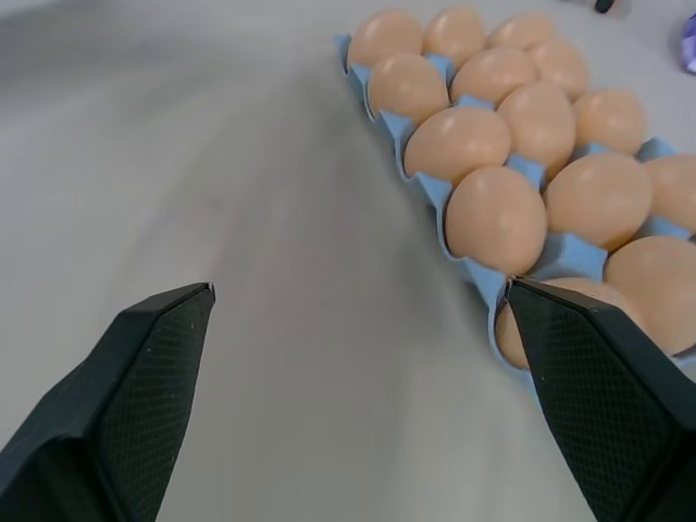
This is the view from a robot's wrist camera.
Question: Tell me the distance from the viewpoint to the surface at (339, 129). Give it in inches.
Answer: 10.4 inches from the camera.

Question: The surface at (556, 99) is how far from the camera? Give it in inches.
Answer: About 8.4 inches from the camera.

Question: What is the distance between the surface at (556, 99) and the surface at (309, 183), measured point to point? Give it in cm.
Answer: ~13.2 centimetres

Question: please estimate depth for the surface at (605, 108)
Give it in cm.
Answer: Around 22.1 centimetres.

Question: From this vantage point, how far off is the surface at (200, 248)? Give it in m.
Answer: It's 0.198 metres away.

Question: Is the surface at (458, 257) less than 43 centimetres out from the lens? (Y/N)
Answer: Y

